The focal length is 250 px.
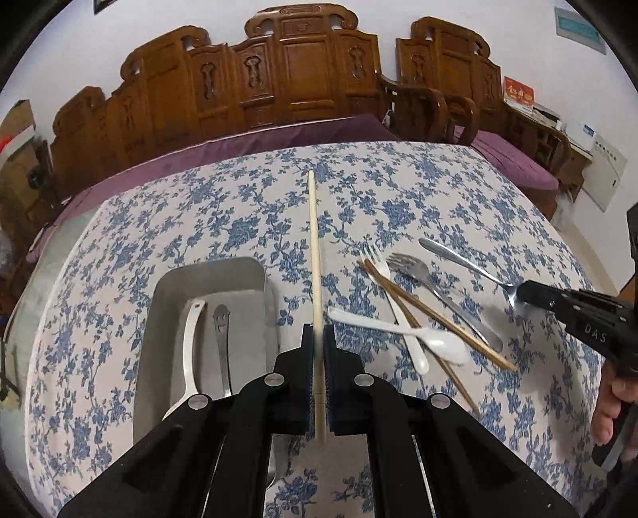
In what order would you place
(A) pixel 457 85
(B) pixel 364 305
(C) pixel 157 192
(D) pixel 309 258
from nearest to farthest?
1. (B) pixel 364 305
2. (D) pixel 309 258
3. (C) pixel 157 192
4. (A) pixel 457 85

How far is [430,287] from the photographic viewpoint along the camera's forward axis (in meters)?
0.256

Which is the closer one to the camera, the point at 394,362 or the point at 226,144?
the point at 394,362

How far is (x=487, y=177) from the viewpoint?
0.430 metres

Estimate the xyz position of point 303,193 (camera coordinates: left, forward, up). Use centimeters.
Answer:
(2.5, 39.1, 12.8)

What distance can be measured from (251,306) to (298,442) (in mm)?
148

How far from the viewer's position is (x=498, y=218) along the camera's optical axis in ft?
1.104

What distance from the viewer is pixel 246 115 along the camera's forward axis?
941mm

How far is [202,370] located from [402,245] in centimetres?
27.6

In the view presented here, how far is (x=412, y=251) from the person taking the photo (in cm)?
29.6

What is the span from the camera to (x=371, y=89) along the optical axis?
91.6 cm

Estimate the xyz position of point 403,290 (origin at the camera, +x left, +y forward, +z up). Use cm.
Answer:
(-9.2, 25.5, -2.1)

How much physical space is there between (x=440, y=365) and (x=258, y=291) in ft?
0.675

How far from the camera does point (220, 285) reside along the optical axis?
0.848 ft

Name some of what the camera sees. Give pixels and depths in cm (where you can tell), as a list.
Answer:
- pale wooden chopstick [314, 247]
- white spoon [398, 330]: 22.8 cm
- metal spoon [221, 323]: 24.4 cm
- grey metal tray [255, 271]: 24.0 cm

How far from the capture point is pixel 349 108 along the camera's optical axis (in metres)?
0.968

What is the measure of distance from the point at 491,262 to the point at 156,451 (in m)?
0.372

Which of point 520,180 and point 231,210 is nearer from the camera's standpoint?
point 231,210
